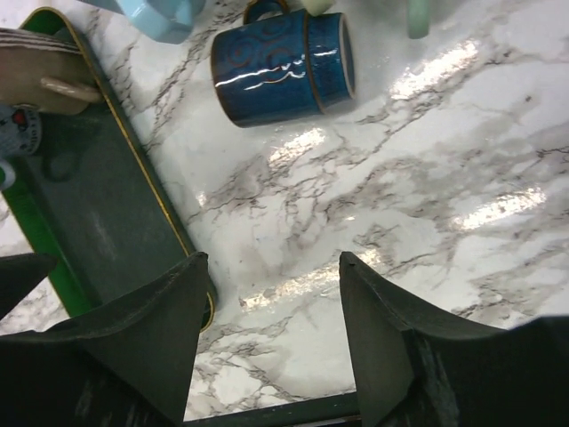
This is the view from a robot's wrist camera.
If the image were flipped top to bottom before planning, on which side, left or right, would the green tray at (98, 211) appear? left
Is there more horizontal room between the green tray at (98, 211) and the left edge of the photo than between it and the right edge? no
